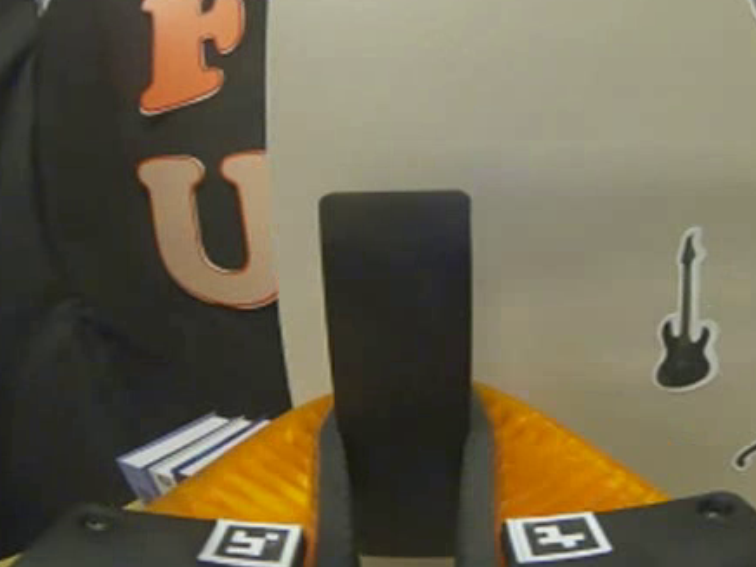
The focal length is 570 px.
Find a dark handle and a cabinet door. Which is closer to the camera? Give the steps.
Dark handle: at (397, 356), depth ≈ 12.6 cm
Cabinet door: at (668, 130), depth ≈ 16.6 cm
Depths: 12.6 < 16.6
Closer to the camera: dark handle
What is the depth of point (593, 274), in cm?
17.3
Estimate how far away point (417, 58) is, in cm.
17.3
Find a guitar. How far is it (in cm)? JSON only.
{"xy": [685, 314], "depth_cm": 17.1}
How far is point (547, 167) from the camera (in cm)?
17.1
